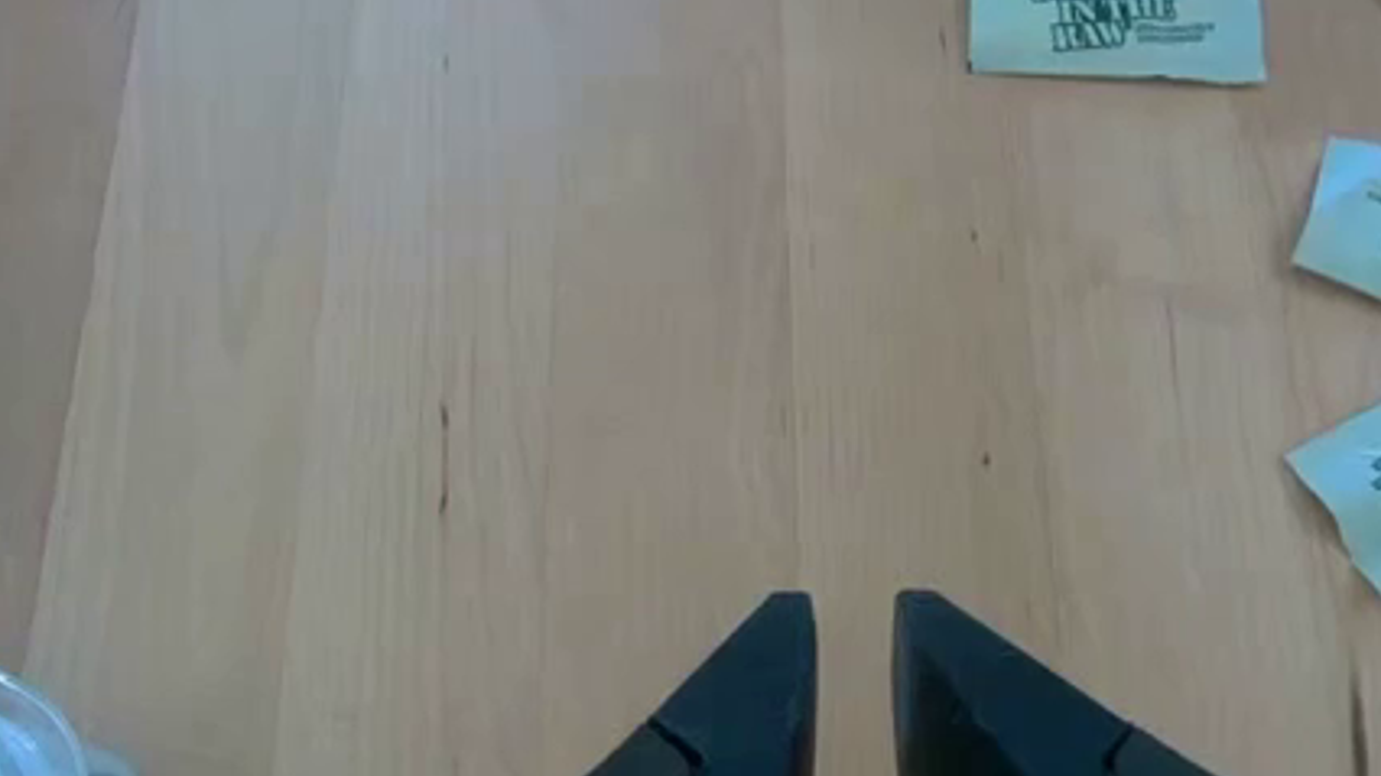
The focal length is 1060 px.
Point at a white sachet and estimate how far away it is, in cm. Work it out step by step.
Pixel: (1090, 8)
Edges: (970, 4), (1262, 16)
Size in the image = √((1262 − 970)² + (16 − 4)²) = 292 px
Physical size ≈ 6.3 cm
Distance from the camera = focal length × physical size / size in the image = 1060 × 6.3 / 292 = 22.9 cm
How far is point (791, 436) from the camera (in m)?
0.199
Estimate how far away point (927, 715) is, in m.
0.087
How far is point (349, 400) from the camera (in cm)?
20.2
